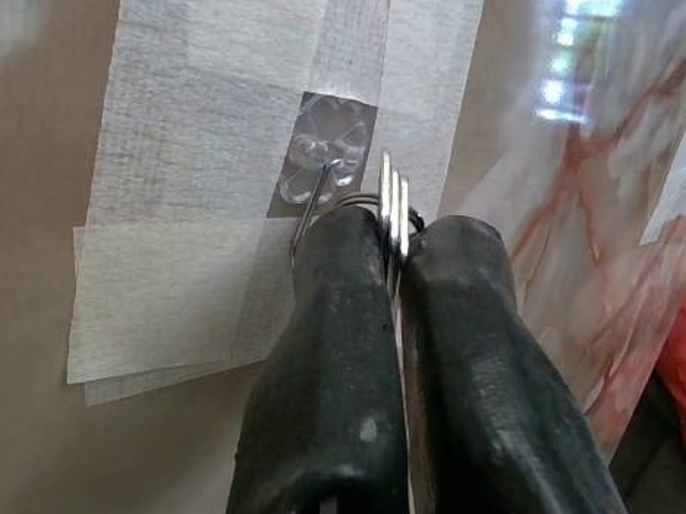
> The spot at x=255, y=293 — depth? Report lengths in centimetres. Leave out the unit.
13.2
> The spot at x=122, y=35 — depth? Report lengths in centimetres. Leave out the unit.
9.0
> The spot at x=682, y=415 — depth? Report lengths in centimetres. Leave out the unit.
93.7
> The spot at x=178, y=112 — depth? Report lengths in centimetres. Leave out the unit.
10.1
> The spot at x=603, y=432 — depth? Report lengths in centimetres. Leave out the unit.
47.9
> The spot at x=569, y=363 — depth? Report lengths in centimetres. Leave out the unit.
33.9
